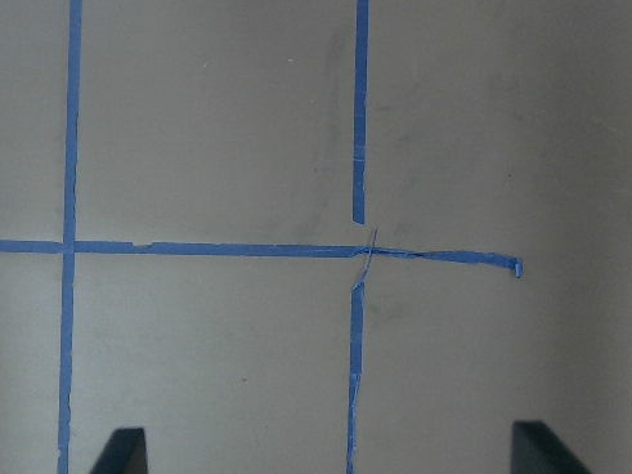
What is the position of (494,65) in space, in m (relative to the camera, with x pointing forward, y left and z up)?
(0.494, -0.146, 0.140)

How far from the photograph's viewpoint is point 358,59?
491 mm

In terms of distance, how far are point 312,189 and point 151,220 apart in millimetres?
136

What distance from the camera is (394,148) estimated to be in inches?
19.42

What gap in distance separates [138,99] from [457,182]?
0.891 feet

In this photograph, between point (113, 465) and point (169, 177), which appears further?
point (169, 177)

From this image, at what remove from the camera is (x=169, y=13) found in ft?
1.594

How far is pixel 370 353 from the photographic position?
495 millimetres

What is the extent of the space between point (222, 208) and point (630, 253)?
1.096ft

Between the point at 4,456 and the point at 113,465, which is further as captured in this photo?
the point at 4,456

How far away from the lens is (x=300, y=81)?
1.608 ft

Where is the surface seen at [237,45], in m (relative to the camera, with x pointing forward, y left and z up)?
(0.488, 0.065, 0.158)

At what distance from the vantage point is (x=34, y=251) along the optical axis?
1.592 ft

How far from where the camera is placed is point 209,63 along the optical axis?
0.488 metres

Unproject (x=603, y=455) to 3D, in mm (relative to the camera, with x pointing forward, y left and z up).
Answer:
(502, -232, -177)

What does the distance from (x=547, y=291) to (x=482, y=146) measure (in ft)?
0.426

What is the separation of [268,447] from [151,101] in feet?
0.991

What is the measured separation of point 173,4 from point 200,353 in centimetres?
29.0

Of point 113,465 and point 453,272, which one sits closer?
point 113,465

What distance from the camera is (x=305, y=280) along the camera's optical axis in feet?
1.617

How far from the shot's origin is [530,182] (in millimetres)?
497
